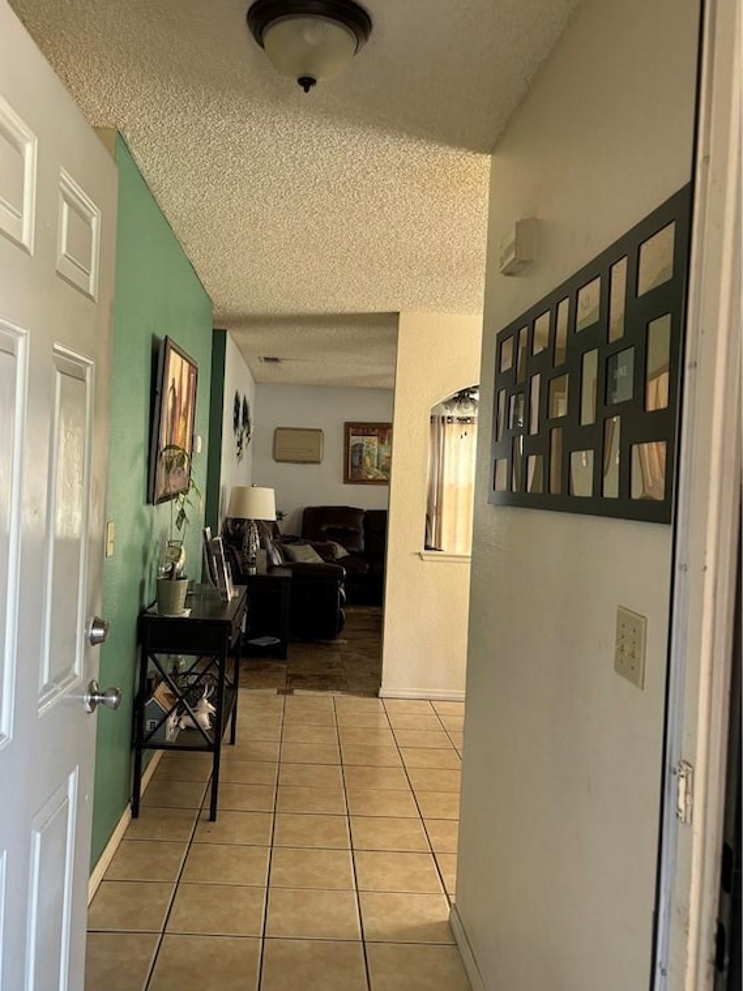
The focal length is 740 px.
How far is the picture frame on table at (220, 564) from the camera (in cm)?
434.0
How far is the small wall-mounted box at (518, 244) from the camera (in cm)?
179.2
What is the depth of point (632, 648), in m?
1.18
